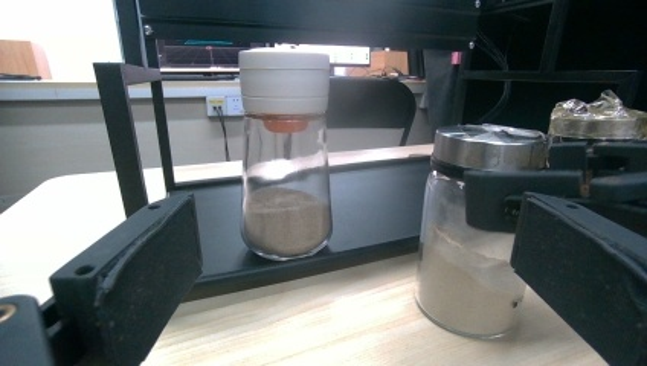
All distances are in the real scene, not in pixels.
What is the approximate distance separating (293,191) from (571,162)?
170mm

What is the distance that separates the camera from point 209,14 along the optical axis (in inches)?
13.24

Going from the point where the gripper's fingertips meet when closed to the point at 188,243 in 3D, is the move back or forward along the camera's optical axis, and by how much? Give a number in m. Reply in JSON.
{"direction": "back", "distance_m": 0.026}

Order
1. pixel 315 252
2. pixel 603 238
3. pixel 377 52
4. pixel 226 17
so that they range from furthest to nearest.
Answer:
pixel 377 52 > pixel 226 17 > pixel 315 252 > pixel 603 238

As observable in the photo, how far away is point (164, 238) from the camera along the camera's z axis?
7.5 cm

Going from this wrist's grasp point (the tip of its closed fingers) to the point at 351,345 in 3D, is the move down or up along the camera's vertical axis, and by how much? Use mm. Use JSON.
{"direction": "down", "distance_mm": 85}

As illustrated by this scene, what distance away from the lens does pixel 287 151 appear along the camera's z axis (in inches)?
8.81

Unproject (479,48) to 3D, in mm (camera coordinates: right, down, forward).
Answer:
(839, -732, 1771)

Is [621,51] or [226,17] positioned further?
[621,51]

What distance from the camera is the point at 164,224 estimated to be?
75 mm

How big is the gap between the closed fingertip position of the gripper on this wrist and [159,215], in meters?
0.060

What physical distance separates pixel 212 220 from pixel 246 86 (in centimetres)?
16.9

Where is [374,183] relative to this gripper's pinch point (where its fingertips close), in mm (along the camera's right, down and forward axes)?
(58, -8, 326)

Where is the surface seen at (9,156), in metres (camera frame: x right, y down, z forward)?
(-1.319, -0.117, 1.385)

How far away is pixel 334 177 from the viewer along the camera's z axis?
466mm

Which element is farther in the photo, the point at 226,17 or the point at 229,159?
the point at 229,159

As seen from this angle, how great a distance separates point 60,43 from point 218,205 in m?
2.084

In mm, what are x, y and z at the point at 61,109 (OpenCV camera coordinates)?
(-1125, -323, 1412)

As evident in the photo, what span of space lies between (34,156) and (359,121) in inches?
54.85

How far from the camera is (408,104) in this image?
50.81 inches

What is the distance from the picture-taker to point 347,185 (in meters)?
0.431

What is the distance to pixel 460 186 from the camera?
6.74 inches

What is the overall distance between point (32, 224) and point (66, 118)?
1.379 m

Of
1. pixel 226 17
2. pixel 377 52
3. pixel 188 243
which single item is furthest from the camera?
pixel 377 52

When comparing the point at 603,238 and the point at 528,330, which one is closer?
the point at 603,238

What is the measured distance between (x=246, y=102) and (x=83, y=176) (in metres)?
0.450

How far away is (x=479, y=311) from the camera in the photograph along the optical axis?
184 millimetres
